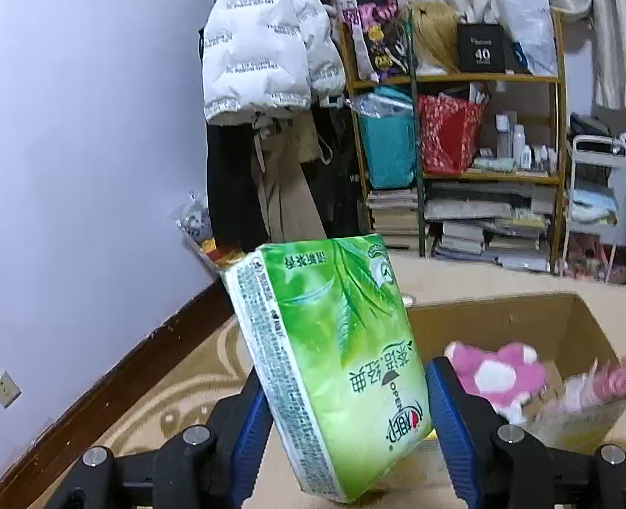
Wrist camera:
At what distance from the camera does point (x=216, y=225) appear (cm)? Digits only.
120.7

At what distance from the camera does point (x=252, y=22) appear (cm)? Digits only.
82.5

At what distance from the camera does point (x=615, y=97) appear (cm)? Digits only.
77.3

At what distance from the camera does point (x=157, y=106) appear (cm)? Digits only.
114.3

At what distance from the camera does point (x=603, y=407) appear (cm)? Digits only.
18.7

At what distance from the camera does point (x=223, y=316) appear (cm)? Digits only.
148.8

